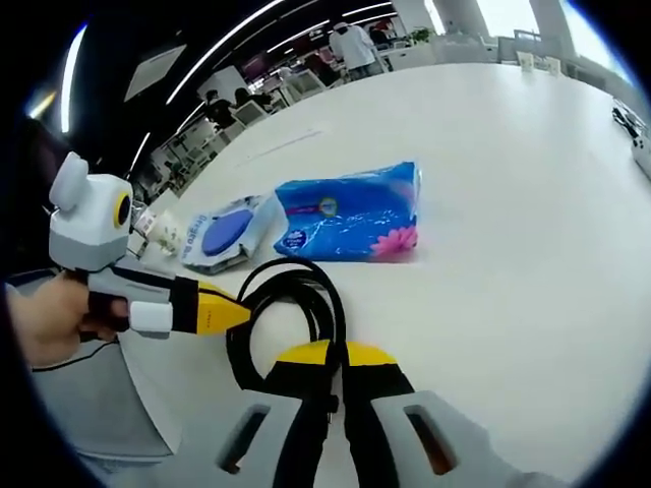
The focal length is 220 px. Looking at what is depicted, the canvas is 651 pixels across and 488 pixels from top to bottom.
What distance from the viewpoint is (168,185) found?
420.0cm

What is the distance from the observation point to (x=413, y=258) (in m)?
0.14

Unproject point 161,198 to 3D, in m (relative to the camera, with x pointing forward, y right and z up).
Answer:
(1.594, -1.740, 0.493)

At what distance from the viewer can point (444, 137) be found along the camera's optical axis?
0.21 meters

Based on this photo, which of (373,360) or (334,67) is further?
(334,67)

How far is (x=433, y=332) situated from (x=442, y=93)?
0.45 meters

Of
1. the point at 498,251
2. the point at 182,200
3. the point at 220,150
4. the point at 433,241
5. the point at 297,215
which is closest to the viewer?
the point at 498,251

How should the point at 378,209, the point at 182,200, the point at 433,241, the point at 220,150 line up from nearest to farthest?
the point at 433,241, the point at 378,209, the point at 182,200, the point at 220,150

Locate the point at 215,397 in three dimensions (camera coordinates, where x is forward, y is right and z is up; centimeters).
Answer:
(13.3, -10.5, -13.2)

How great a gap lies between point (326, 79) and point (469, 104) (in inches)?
100.71

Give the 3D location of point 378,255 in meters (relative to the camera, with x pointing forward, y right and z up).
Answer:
(0.156, 0.033, -0.006)

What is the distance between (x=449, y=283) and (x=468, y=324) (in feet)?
0.10

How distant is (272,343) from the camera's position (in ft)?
0.49

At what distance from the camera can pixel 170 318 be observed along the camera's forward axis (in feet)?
0.33

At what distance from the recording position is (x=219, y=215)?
32.1 centimetres

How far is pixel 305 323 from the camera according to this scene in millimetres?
148

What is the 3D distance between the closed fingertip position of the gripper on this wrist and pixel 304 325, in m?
0.04

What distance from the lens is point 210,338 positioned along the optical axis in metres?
0.18

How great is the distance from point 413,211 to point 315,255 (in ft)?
0.28

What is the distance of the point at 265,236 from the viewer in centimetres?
23.6

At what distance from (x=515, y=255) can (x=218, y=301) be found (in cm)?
20.8

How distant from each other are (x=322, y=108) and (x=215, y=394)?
683 mm

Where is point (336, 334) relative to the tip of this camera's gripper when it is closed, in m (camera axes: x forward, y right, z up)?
(0.000, -0.010, 0.000)

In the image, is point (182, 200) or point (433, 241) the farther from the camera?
point (182, 200)

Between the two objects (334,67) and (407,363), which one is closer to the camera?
(407,363)

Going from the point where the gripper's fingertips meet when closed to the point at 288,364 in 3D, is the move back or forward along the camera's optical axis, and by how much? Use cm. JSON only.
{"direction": "back", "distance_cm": 4.5}

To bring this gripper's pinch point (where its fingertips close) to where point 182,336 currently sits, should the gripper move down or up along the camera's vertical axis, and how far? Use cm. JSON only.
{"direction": "down", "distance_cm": 5.3}
